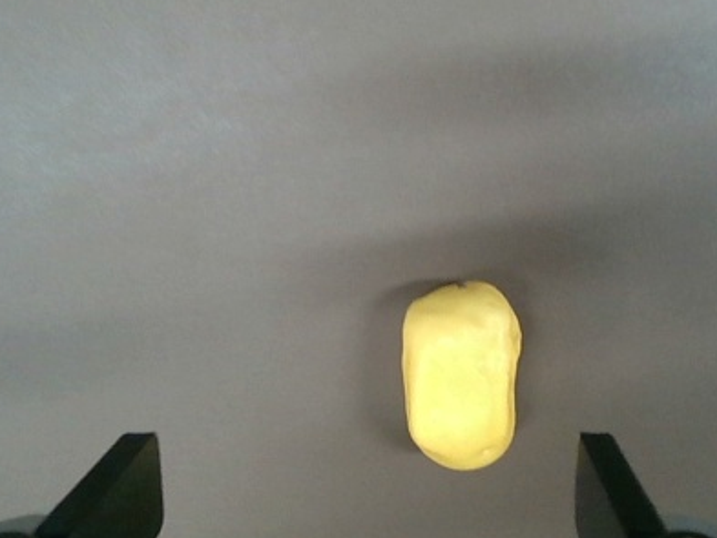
Looking through the camera, the spot at pixel [663, 267] is about 344 millimetres away.
Judging by eye, the spot at pixel [99, 128] is 334 millimetres from the camera.
Of the spot at pixel [528, 537] and the spot at pixel [436, 383], the lower depth value goes to the spot at pixel [436, 383].
The range from the camera to the spot at pixel [130, 387] is 363 millimetres.
